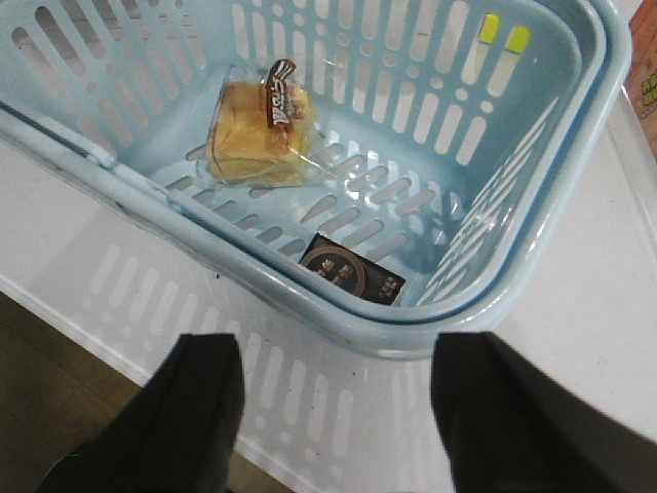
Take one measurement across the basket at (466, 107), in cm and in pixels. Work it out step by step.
Real size ≈ 21.6 cm
Opposite edges: (66, 179), (575, 179)
Size in pixels = 575 - 66 = 509 px
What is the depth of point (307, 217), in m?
0.404
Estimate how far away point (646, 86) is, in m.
0.427
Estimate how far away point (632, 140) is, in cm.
43.9
